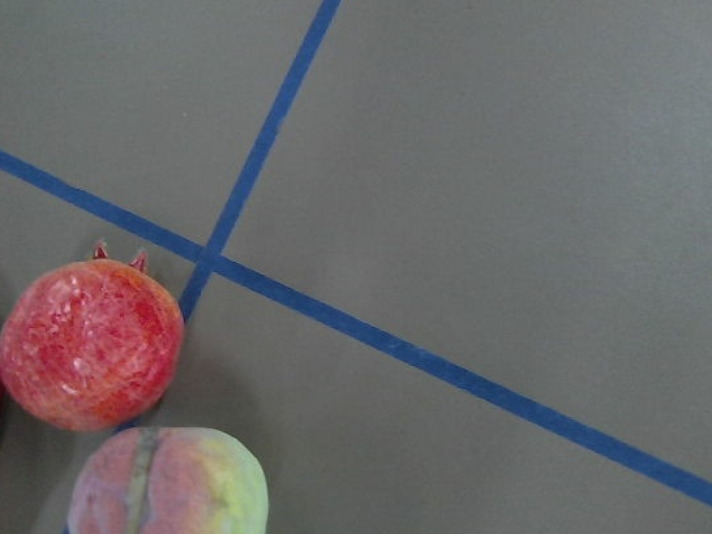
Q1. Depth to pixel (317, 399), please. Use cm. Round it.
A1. 31cm

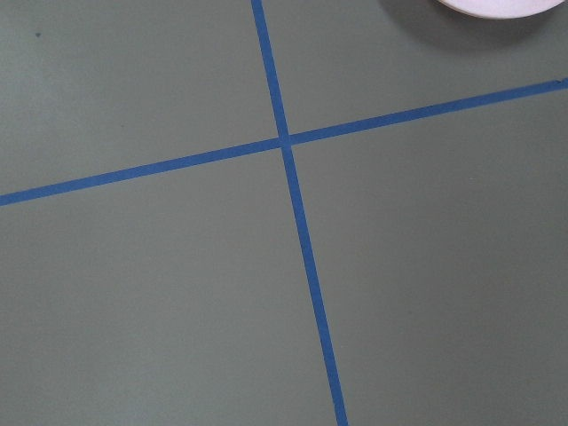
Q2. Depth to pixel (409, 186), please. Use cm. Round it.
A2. 40cm

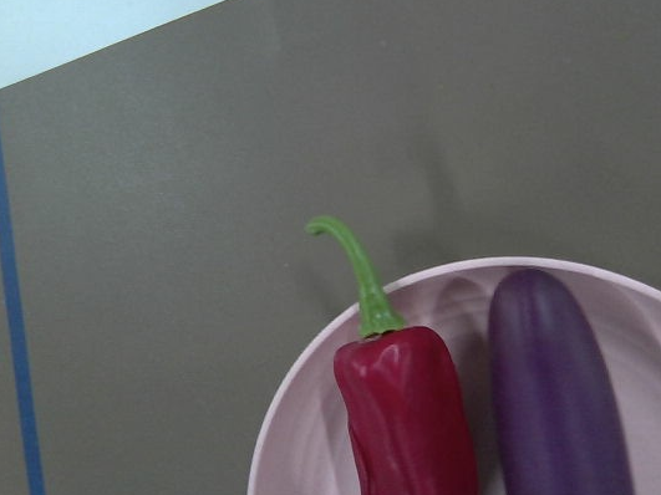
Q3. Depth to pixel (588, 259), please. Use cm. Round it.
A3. 22cm

